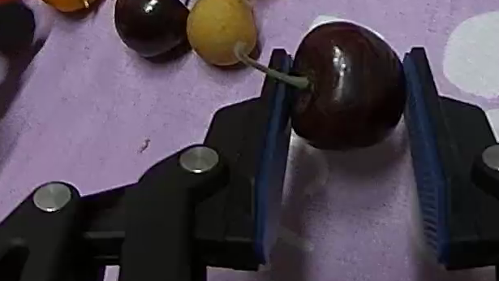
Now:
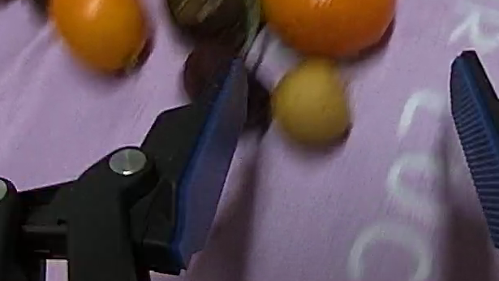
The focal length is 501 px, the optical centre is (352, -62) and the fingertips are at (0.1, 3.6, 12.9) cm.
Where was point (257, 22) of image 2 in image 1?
out of view
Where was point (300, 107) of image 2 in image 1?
[202, 27]
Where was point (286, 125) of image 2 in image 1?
[196, 46]
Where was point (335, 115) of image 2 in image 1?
[234, 35]
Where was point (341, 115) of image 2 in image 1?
[245, 36]
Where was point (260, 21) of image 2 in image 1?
out of view
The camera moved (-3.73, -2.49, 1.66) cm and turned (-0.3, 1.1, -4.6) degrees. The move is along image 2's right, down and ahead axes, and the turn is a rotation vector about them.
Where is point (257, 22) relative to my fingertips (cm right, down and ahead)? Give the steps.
Match in image 1: out of view, so can't triangulate
Depth by eye ≈ 16.4 cm
Right of the camera = (x - centre x) * depth / focal length = (257 - 352) * 16.4 / 501 = -3.1 cm
Down from the camera = (y - centre y) * depth / focal length = (22 - (-62)) * 16.4 / 501 = 2.7 cm
From the fingertips = (right, down, depth) - fingertips = (-3.1, 2.7, 16.4) - (0.1, 3.6, 12.9) = (-3.2, -0.9, 3.5) cm
Would the fingertips close on that exact spot? no
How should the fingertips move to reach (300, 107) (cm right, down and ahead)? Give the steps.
Match in image 1: (202, 27)
Lens distortion: small
Without the rotation = (202, 27) rotated by (0.3, -1.1, 4.6) degrees = (185, 12)
Parallax in x = 185 - 300 = -115 px
Pixels from centre = 185 - 352 = -167 px
Depth = (focal length * move right - pixels from centre * move ahead) / parallax = (501 * (-3.73) - (-167) * 1.66) / (-115) = (-1868.73 - (-277.22)) / (-115) = -1591.51 / (-115) = 13.8 cm
Right of the camera ≈ -1.5 cm
Down from the camera ≈ 4.9 cm
From the fingertips = (right, down, depth) - fingertips = (-1.5, 4.9, 13.8) - (0.1, 3.6, 12.9) = (-1.6, 1.3, 0.9) cm
Would the fingertips close on that exact spot? maybe
